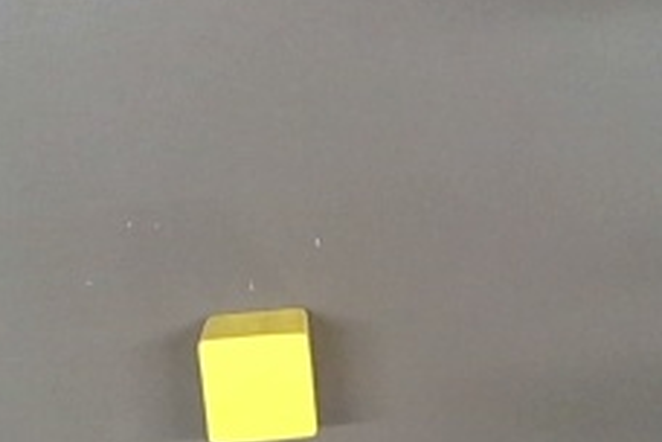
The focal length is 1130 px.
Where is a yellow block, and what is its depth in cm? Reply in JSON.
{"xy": [256, 353], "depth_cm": 50.0}
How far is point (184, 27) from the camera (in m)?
0.524
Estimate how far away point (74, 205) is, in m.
0.538
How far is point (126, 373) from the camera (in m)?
0.550
